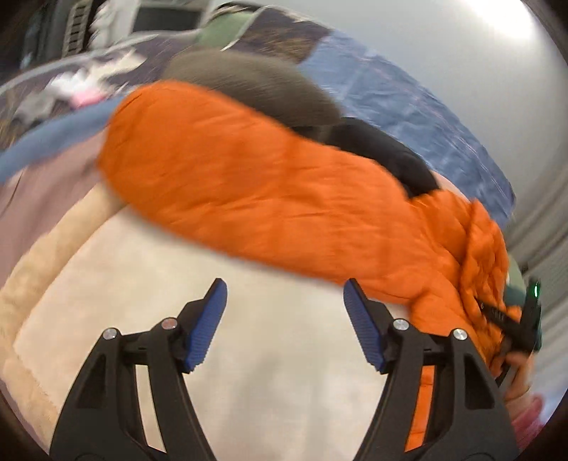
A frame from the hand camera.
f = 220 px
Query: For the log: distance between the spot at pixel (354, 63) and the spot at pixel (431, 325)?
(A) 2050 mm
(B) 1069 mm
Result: (B) 1069 mm
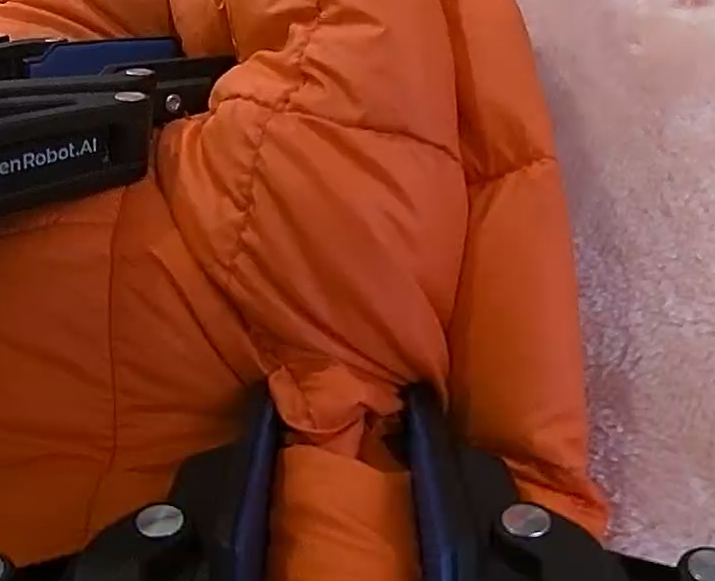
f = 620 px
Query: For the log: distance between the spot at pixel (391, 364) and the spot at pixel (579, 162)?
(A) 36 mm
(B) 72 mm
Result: (B) 72 mm
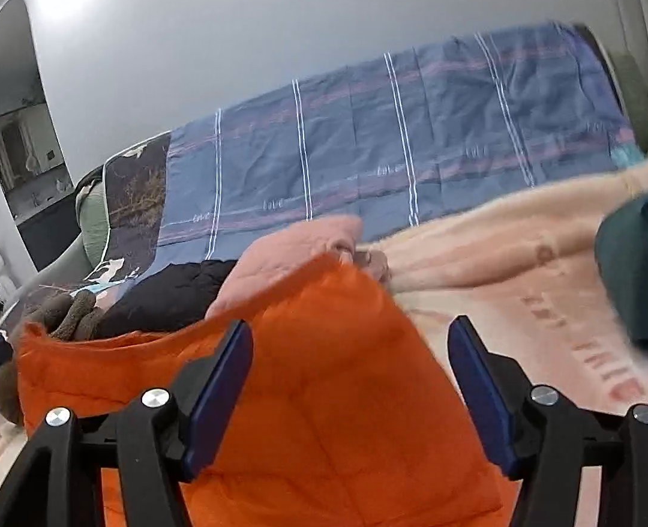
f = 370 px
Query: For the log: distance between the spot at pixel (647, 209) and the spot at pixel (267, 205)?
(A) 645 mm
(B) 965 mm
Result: (B) 965 mm
